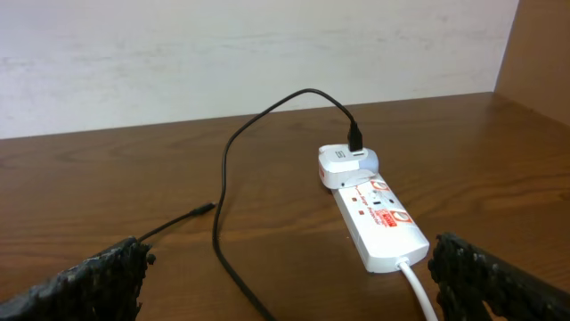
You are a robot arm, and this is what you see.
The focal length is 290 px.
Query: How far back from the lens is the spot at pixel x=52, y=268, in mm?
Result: Approximately 300 mm
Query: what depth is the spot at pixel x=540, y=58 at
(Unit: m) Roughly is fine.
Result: Approximately 0.53 m
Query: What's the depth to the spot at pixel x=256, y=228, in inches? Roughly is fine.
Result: Approximately 13 in
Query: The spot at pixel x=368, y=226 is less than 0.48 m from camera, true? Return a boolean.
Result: True
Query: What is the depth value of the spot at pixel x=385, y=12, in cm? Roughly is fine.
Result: Approximately 54 cm
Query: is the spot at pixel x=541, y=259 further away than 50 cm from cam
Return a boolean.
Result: False
